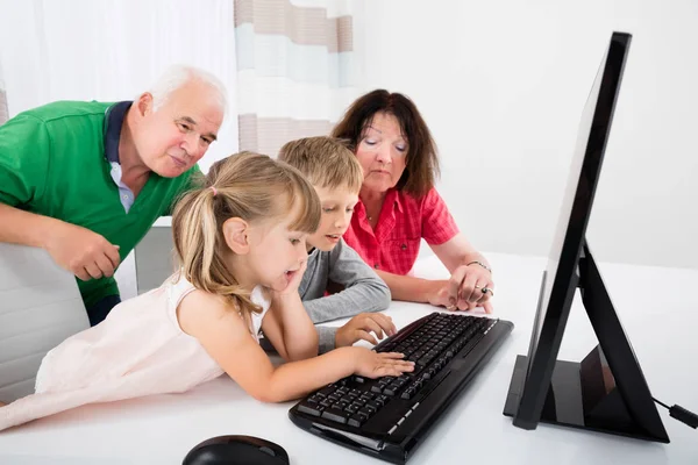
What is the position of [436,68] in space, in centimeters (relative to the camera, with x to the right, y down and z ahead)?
(44, -82, 277)

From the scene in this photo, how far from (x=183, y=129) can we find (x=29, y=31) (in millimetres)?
705

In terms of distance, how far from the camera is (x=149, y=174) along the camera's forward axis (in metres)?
1.35

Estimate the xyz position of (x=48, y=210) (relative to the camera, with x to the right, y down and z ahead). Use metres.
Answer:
(-0.67, -0.05, 1.25)

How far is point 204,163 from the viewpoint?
2043 mm

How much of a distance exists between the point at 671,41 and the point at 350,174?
78.5 inches

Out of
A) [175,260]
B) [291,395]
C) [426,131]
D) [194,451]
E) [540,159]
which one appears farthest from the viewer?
[540,159]

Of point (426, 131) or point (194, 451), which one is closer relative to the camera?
point (194, 451)

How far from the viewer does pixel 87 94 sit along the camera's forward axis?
1.70 meters

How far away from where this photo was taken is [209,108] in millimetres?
1179

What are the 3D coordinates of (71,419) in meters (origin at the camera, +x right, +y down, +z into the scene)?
(-0.31, 0.21, 0.62)

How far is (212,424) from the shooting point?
0.61 meters

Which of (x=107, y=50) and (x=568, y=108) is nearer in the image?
(x=107, y=50)

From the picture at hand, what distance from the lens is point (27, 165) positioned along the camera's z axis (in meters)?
1.12

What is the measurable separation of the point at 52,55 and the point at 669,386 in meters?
1.71

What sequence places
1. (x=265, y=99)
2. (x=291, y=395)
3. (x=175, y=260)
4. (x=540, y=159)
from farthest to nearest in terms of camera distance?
(x=540, y=159) > (x=265, y=99) > (x=175, y=260) > (x=291, y=395)

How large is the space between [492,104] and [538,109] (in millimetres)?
212

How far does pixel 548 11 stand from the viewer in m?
2.54

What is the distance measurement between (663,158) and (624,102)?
11.8 inches

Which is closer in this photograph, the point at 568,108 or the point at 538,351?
the point at 538,351

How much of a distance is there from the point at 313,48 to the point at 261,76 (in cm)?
40

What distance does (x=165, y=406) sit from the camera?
26.0 inches

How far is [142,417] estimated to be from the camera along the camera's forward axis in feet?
2.06
